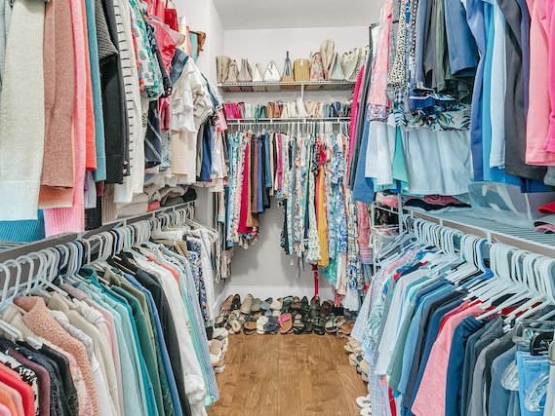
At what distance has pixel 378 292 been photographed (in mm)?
1564

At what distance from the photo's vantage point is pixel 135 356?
106 centimetres

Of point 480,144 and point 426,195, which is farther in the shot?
point 426,195

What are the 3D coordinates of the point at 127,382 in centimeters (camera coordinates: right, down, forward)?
(-42, 49, 101)

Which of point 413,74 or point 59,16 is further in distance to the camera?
point 413,74

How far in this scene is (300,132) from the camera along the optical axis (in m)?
3.34

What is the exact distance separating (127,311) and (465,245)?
44.5 inches

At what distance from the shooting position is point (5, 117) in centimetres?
64

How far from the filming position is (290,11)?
126 inches

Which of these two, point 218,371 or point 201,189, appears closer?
point 218,371

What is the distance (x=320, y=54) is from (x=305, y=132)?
70 centimetres

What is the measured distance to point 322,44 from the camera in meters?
3.26

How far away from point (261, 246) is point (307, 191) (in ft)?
2.92

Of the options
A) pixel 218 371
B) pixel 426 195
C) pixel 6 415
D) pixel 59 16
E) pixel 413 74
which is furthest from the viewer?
pixel 218 371

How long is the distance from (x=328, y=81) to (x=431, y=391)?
8.96ft

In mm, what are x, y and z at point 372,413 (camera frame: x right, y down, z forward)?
(444, 970, 1746)

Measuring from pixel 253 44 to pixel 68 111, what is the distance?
318 centimetres

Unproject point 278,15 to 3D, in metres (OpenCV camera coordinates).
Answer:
(0.01, -1.73, 3.28)

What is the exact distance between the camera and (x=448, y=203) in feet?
6.00

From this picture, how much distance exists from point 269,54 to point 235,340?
2.67 m

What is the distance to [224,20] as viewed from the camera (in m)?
3.38

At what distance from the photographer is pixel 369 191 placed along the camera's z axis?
1734 mm

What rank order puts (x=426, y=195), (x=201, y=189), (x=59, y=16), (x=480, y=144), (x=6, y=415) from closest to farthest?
(x=6, y=415) < (x=59, y=16) < (x=480, y=144) < (x=426, y=195) < (x=201, y=189)
